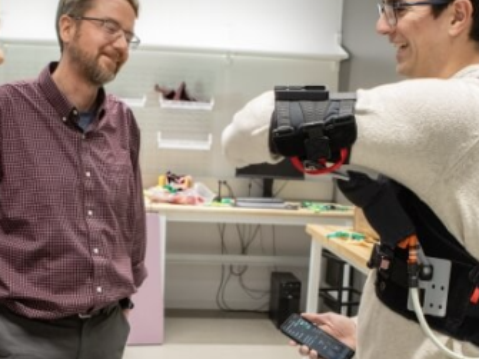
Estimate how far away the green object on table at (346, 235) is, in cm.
366.4
